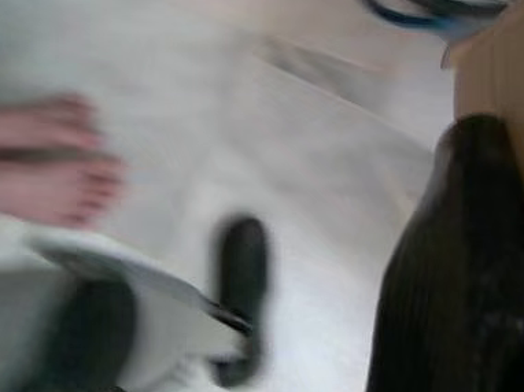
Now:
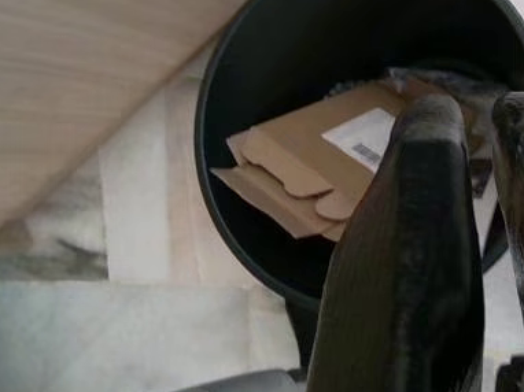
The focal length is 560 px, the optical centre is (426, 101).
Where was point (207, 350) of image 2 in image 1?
[189, 75]
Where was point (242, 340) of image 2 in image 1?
[228, 77]
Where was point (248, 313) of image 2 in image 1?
[242, 57]
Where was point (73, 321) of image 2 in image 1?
[59, 1]
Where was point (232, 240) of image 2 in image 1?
out of view
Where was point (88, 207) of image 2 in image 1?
out of view
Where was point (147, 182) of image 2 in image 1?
out of view
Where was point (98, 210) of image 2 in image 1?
out of view
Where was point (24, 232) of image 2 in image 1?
out of view
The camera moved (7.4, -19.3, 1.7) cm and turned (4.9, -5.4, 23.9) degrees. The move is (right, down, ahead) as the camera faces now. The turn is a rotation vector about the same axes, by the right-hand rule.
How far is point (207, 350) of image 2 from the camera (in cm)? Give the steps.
In image 1: (189, 75)
Lens distortion: small
Without the rotation = (189, 75) rotated by (-4.9, 5.4, -23.9) degrees = (265, 207)
Shift in y = 207 - 350 = -143 px
Pixels from centre = 207 - 101 = 106 px
Depth = (focal length * move down - pixels from centre * move ahead) / shift = (560 * (-19.3) - 106 * 1.7) / (-143) = (-10808 - 180.2) / (-143) = -10988.2 / (-143) = 76.8 cm
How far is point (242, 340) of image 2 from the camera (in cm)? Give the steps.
In image 1: (228, 77)
Lens distortion: small
Without the rotation = (228, 77) rotated by (-4.9, 5.4, -23.9) degrees = (300, 193)
Shift in y = 193 - 340 = -147 px
Pixels from centre = 193 - 101 = 92 px
Depth = (focal length * move down - pixels from centre * move ahead) / shift = (560 * (-19.3) - 92 * 1.7) / (-147) = (-10808 - 156.4) / (-147) = -10964.4 / (-147) = 74.6 cm
